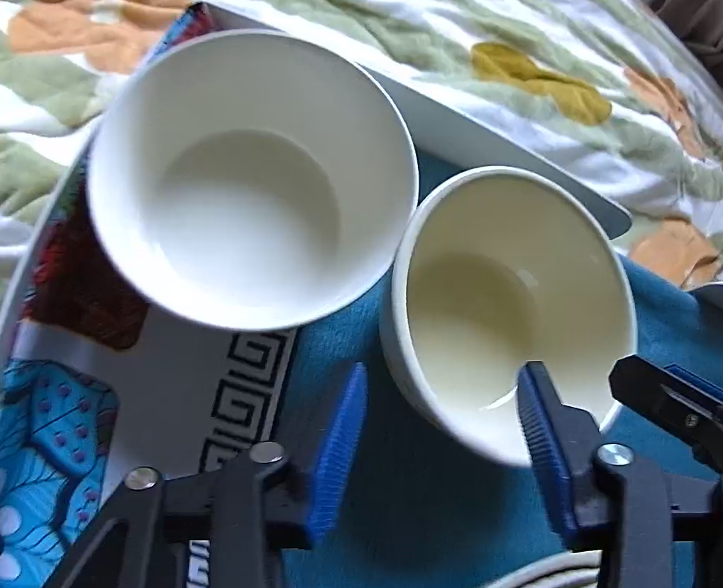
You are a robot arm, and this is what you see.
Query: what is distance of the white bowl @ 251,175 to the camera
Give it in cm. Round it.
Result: The camera is 19 centimeters from the white bowl @ 251,175.
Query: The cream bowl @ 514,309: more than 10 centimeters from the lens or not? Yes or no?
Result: Yes.
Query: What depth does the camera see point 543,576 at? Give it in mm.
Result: Depth: 156 millimeters.
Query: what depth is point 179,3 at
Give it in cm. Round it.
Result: 42 centimeters from the camera.
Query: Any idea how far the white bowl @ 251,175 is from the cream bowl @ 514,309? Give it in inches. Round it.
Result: Estimated: 5 inches.
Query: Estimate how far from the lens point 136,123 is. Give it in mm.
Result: It's 137 millimeters away.
